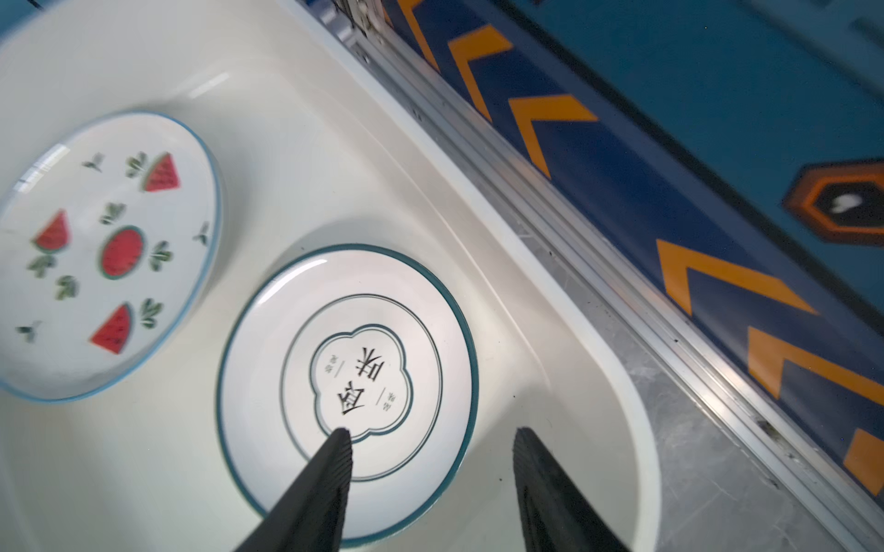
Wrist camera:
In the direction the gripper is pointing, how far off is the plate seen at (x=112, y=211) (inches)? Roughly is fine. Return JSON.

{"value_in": 7}

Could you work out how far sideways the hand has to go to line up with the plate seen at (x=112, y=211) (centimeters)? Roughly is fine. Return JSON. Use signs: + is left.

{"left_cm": 25}

